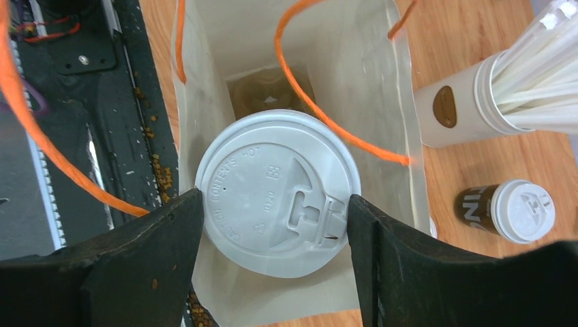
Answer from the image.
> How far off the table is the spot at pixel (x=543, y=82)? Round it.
18cm
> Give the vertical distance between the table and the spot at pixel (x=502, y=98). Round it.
15cm
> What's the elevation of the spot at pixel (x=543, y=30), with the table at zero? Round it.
20cm
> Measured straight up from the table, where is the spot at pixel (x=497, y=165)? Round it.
0cm
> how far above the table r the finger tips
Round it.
27cm
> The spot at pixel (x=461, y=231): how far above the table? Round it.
0cm
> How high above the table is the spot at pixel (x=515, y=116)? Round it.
15cm
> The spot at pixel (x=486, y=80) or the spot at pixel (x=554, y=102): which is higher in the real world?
The spot at pixel (x=554, y=102)
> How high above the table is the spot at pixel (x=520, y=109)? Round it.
15cm
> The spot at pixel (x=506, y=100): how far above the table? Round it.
15cm
